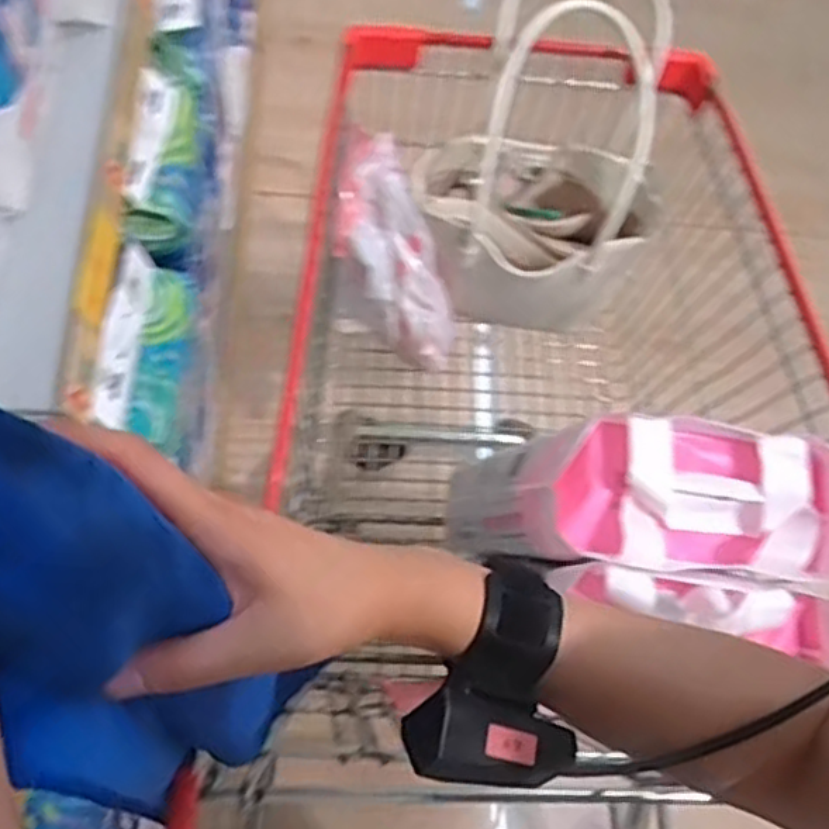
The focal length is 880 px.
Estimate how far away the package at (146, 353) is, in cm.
114.8
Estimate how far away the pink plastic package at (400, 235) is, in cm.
102.7
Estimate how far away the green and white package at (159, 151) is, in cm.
118.9
